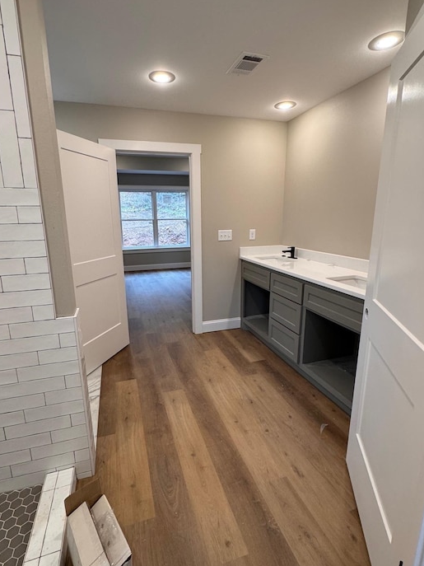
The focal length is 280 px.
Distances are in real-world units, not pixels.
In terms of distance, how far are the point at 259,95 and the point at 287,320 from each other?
203 cm

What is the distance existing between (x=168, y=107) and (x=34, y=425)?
9.18ft

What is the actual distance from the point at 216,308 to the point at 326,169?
1.88m

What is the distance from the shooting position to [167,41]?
1.68 metres

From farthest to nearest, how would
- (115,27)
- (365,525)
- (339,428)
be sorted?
(339,428) > (115,27) > (365,525)

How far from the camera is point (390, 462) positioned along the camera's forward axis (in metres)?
1.06

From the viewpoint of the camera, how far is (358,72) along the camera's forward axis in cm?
211

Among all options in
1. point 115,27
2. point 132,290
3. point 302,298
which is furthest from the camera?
point 132,290

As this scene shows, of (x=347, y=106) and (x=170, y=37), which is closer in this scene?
(x=170, y=37)

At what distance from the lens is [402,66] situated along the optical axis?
1.09 m

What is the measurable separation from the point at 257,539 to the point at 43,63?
89.1 inches

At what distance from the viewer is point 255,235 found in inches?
133

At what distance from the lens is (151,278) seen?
641 centimetres

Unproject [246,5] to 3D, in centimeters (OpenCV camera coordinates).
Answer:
(18, -145, 142)

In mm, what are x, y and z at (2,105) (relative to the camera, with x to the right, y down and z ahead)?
(-858, -726, 1072)

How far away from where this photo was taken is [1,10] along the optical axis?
3.34 feet

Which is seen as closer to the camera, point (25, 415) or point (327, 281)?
point (25, 415)

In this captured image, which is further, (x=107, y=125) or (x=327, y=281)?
(x=107, y=125)

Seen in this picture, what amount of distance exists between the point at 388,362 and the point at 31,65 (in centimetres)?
188

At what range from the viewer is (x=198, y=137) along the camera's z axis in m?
2.88

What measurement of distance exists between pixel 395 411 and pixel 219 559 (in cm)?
94

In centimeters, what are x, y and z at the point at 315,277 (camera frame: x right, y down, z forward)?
(80, -5, 221)

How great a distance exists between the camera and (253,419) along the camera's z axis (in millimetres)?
1978
